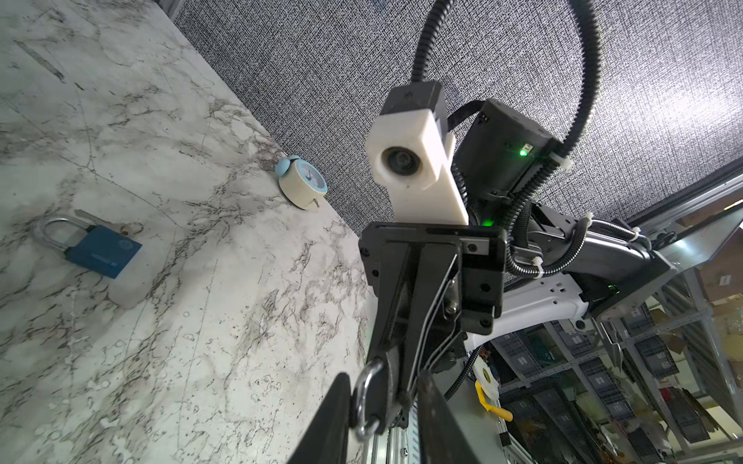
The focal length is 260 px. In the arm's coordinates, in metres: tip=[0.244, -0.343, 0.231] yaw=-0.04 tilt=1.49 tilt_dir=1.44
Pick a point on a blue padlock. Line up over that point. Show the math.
Blue padlock: pixel (104, 252)
Going straight down, the gripper lands at: (378, 389)
Offset right in the image ~ -0.126 m
Offset up in the image ~ 0.136 m
Image right, in the arm's axes = (cos(yaw), sin(yaw)) = (cos(-0.04), sin(-0.04)) = (0.999, -0.040)
Image up, in the arm's axes = (-sin(yaw), cos(yaw)) = (0.040, 0.999)
Move = offset right * image right + offset up * image up = -0.126 * (0.999, -0.040) + 0.136 * (0.040, 0.999) = (-0.120, 0.141) m
Target = tip + move = (0.244, -0.343) + (-0.120, 0.141) = (0.124, -0.202) m
Length of the move = sqrt((-0.120)**2 + 0.141**2) = 0.185 m
Already lined up (within 0.02 m)? 0.185 >= 0.02, so no
